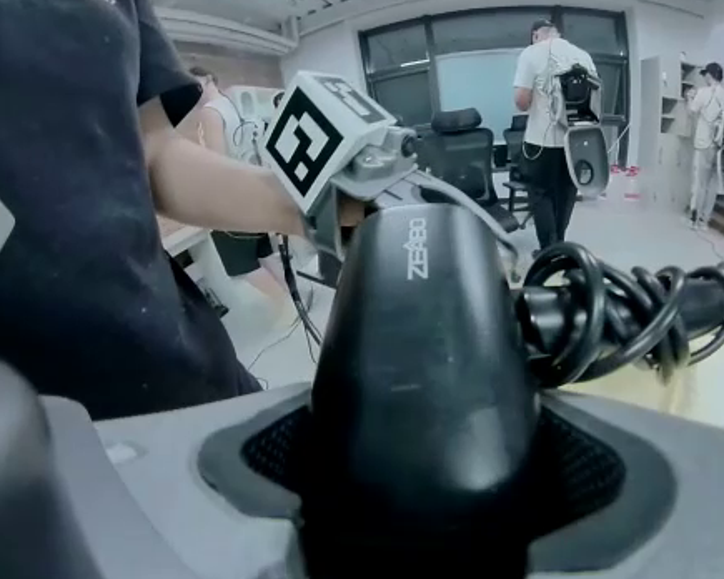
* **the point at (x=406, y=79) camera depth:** 2.67m.
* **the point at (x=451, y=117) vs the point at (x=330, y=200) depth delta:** 1.24m.
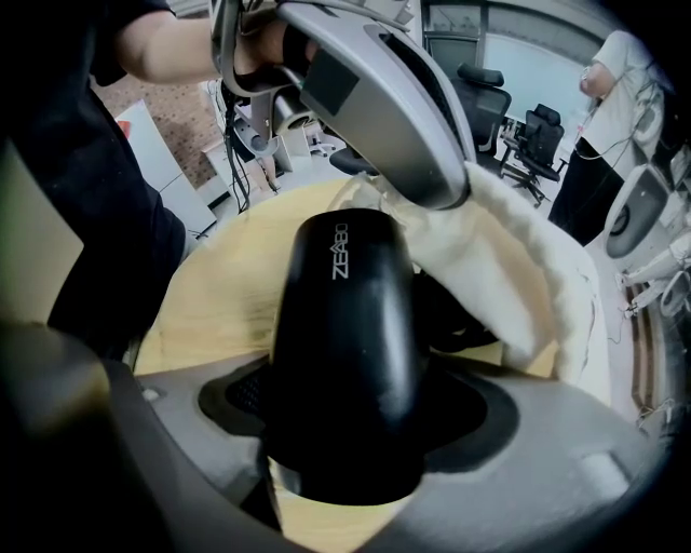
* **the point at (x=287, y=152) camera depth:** 1.69m.
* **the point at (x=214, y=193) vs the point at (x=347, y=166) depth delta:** 0.67m.
